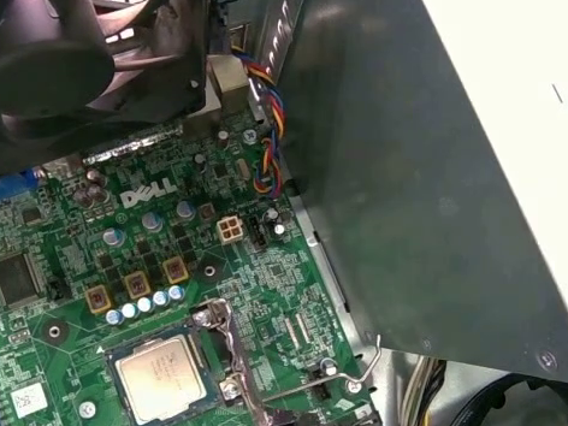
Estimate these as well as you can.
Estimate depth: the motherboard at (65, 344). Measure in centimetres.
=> Roughly 20.9 cm.
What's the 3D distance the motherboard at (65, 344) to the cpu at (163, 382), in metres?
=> My estimate is 0.048 m.
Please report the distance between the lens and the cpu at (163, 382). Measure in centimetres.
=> The camera is 20.6 cm from the cpu at (163, 382).
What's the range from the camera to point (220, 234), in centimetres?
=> I'd say 22.2 cm.
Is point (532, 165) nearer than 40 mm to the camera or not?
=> No.
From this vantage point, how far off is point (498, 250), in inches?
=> Close to 4.4 in.
